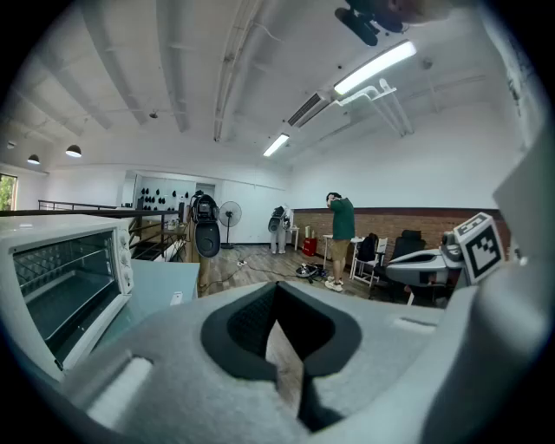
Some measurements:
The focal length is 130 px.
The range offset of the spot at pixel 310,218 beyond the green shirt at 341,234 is 2.09 metres.
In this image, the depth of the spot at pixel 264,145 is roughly 3.98 metres.
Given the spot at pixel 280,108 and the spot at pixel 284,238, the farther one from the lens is the spot at pixel 284,238.
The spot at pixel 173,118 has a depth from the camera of 2.50 metres.
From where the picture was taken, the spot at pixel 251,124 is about 2.98 metres away.
